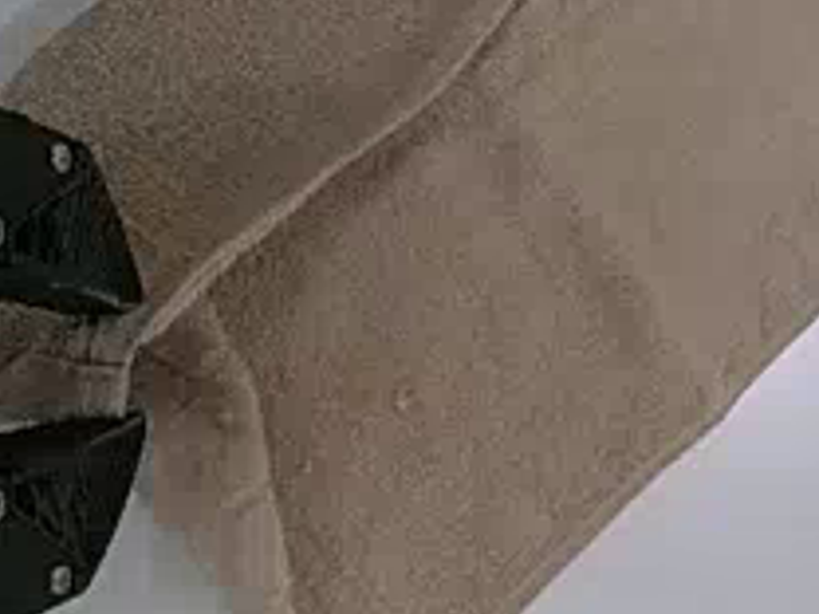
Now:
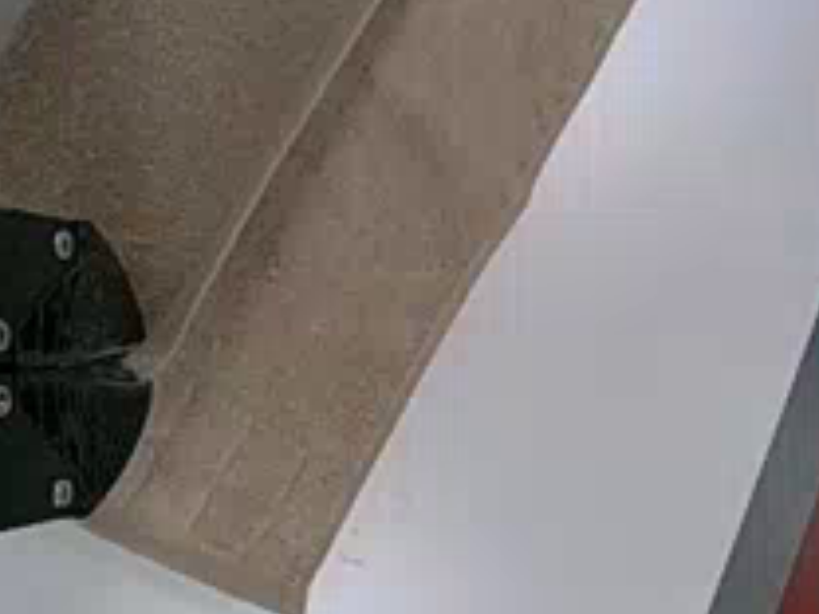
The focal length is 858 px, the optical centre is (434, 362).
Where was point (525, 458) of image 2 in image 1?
out of view
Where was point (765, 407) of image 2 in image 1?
out of view
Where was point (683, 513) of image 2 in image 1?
out of view
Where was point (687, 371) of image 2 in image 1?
out of view
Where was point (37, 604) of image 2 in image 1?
out of view
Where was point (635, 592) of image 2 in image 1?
out of view
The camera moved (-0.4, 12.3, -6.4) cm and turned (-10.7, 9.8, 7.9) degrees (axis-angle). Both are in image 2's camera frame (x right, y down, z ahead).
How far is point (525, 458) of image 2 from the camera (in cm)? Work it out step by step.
Match in image 1: out of view, so can't triangulate
Depth ≈ 43.7 cm
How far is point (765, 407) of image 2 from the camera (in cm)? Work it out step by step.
Match in image 1: out of view, so can't triangulate
Depth ≈ 55.5 cm
